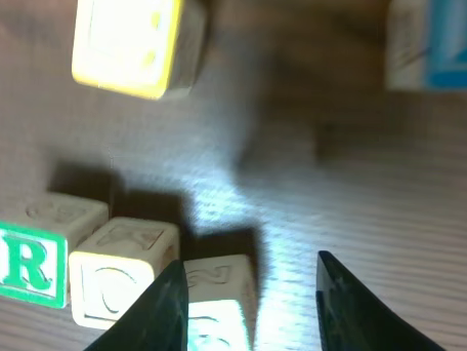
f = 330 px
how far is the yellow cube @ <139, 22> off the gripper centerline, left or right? Left 3 centimeters
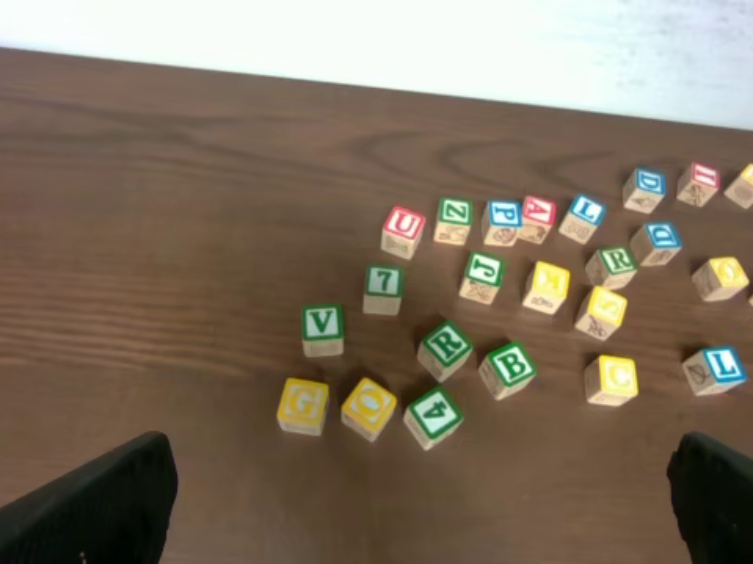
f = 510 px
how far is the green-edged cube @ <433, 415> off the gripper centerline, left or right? Right 1 centimeter
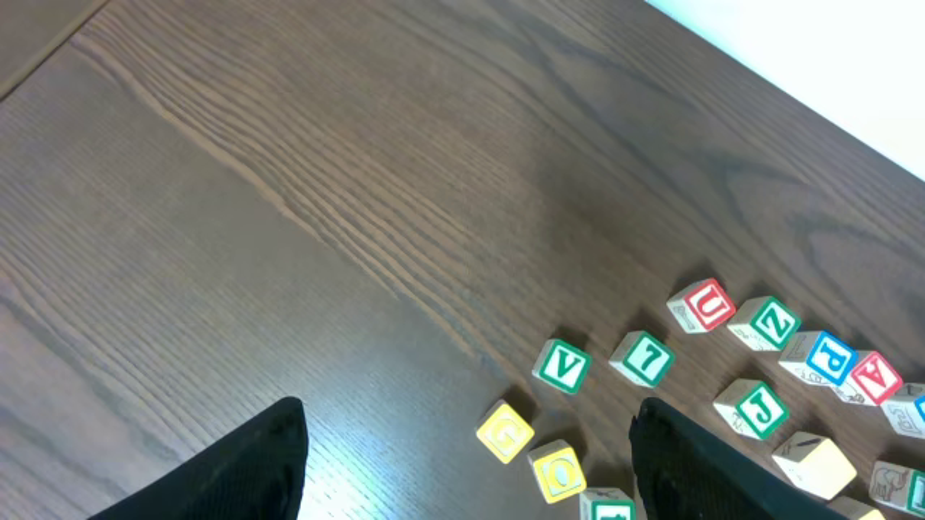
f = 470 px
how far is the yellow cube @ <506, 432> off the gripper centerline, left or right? Right 3 centimeters
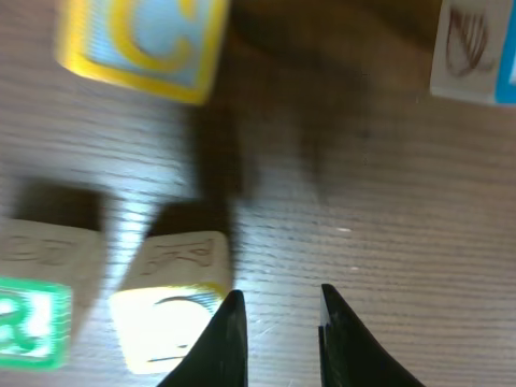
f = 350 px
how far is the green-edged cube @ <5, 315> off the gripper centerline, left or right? Left 7 centimeters
